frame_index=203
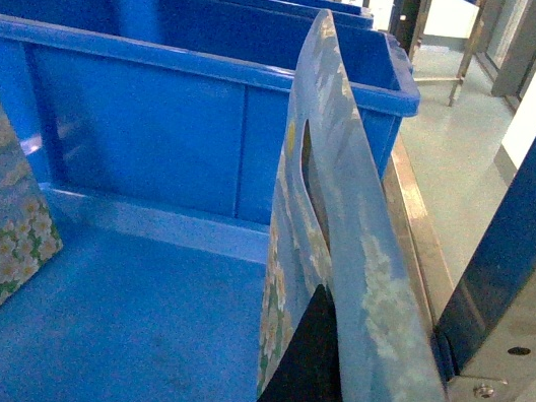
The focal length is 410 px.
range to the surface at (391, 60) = 414 mm.
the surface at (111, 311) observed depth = 327 mm.
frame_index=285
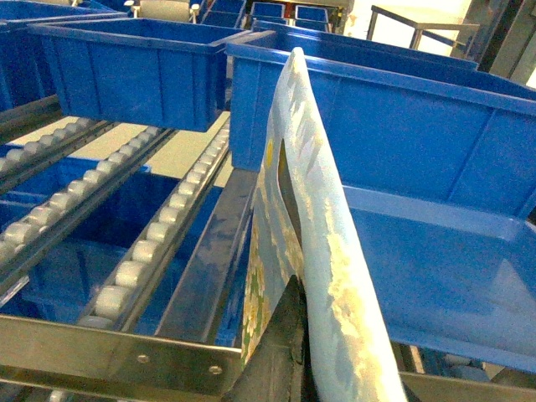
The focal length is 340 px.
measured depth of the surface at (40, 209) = 406 mm.
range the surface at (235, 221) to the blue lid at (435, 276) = 231 mm.
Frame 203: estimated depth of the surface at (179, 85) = 340 mm.
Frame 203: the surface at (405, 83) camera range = 335 mm.
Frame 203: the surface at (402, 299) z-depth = 69 mm.
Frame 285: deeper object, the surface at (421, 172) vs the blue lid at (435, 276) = The surface at (421, 172).
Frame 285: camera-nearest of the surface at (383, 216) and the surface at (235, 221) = The surface at (235, 221).
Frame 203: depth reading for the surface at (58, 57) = 349 mm.
